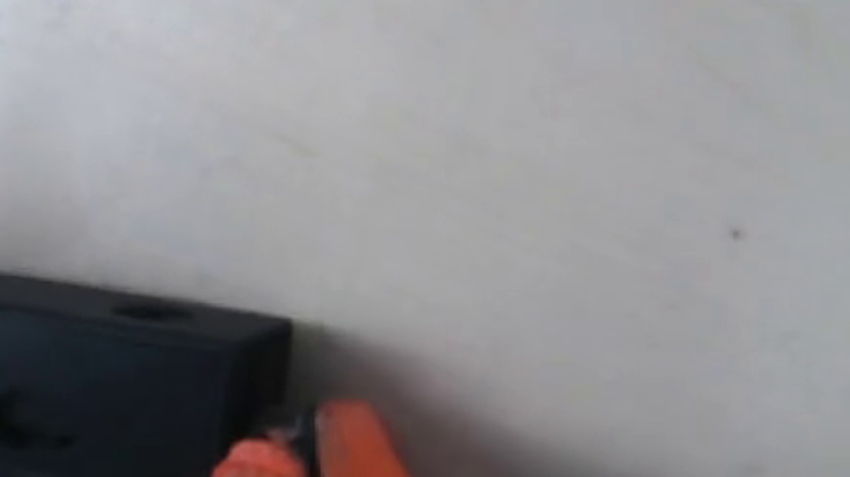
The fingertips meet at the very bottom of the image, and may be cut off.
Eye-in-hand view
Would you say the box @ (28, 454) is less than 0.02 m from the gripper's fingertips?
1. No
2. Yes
1
